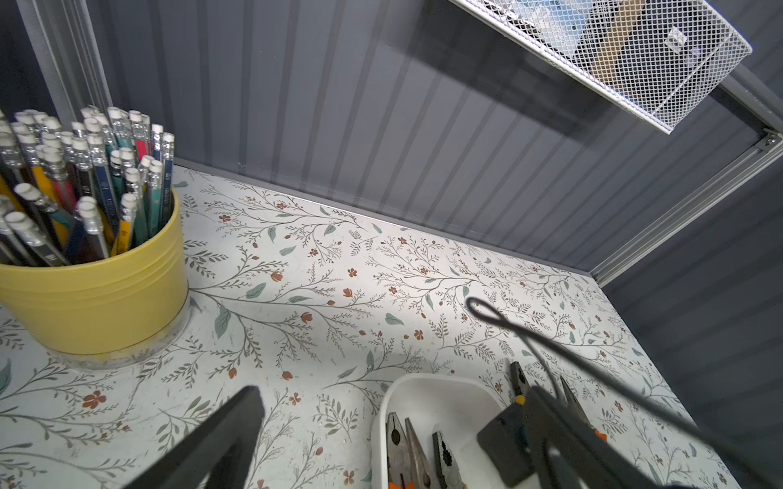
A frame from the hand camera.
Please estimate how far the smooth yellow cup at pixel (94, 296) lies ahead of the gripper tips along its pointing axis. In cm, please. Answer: About 9.1 centimeters along the axis.
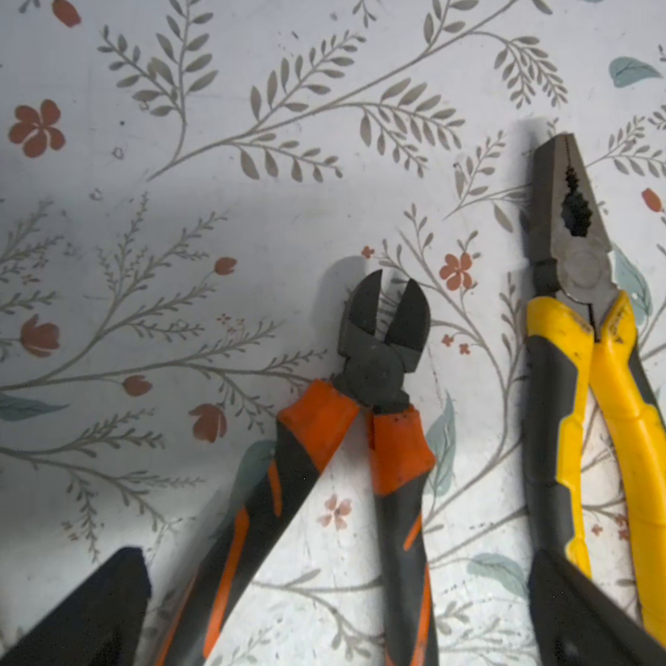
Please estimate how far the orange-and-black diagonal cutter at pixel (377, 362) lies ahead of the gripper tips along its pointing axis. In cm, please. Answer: About 5.4 centimeters along the axis.
